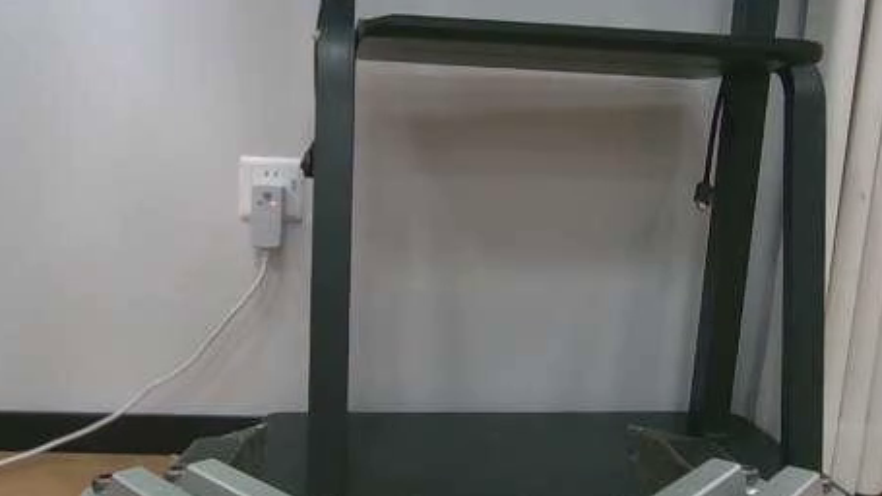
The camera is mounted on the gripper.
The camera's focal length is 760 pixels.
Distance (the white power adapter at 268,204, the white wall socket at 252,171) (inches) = 2.3
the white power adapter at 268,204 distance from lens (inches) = 40.3
